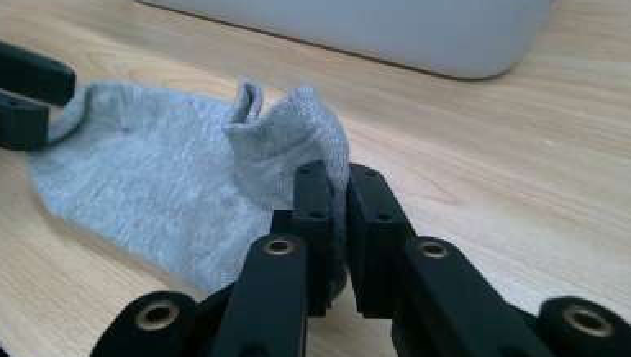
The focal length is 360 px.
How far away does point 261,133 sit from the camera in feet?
0.358

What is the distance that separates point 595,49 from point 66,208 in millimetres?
271

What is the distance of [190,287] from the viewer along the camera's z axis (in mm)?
122

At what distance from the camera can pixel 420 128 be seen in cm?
16.9

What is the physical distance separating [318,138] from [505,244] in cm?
8.5

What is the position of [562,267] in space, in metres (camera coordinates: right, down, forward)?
(0.086, 0.031, 0.126)

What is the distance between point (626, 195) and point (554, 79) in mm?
69

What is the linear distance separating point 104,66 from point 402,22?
0.612 feet

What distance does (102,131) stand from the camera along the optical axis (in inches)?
6.77

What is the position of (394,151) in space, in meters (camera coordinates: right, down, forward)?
(0.035, -0.012, 0.162)

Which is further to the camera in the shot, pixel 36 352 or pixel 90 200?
pixel 90 200

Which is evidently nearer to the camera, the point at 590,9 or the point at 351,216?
the point at 351,216

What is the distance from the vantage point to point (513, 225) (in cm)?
13.7

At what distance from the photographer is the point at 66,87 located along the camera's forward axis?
0.602 ft

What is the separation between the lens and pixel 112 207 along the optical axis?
147 millimetres

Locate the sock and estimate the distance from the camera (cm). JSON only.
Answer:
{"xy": [164, 180], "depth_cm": 15.2}

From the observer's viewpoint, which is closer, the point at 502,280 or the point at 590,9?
the point at 502,280

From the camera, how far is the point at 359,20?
0.596 ft
